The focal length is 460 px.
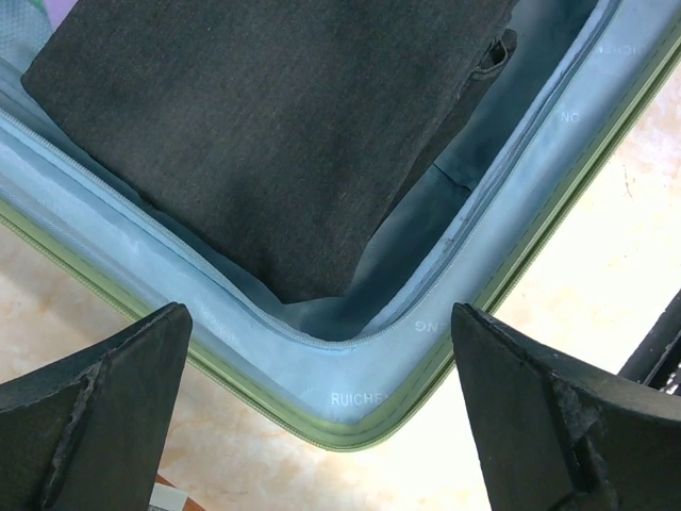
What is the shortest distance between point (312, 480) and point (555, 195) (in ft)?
0.885

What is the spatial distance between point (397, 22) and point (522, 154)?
0.347 feet

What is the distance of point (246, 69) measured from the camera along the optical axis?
261 mm

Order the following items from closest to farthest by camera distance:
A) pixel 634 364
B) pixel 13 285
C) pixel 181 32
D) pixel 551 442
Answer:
pixel 551 442 < pixel 181 32 < pixel 13 285 < pixel 634 364

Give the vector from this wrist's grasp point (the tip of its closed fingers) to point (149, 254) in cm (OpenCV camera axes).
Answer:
(-9.6, -2.0, 9.4)

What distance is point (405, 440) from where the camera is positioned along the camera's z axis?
0.369 metres

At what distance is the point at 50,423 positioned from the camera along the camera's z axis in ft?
0.232

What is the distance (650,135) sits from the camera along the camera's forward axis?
1.342ft

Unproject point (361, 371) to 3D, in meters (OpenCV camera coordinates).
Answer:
(0.011, 0.064, 0.255)

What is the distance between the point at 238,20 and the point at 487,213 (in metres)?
0.180

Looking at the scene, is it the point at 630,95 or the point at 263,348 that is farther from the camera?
the point at 630,95

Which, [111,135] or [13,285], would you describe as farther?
[13,285]

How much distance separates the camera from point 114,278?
240 millimetres

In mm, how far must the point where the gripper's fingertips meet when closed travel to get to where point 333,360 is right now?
110

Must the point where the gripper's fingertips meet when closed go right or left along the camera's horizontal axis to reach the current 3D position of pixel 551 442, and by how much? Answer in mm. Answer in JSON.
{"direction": "right", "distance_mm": 47}

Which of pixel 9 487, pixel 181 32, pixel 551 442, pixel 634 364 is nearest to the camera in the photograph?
pixel 9 487

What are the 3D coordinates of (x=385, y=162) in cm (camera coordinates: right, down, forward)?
(2.5, -5.3, 26.2)

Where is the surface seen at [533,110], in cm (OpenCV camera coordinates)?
(12.0, -9.0, 29.1)

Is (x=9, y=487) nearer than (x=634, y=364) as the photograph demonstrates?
Yes

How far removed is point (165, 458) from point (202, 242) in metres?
0.180

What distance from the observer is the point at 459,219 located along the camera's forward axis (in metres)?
0.279

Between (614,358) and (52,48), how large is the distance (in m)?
0.461

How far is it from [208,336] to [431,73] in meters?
0.190

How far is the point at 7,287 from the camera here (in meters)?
0.321

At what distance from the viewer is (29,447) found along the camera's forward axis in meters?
0.065

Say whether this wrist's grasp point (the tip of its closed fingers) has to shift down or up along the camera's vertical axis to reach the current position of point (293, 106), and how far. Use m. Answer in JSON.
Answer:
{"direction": "up", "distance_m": 0.106}

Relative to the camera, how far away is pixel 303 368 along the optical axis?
0.250 m
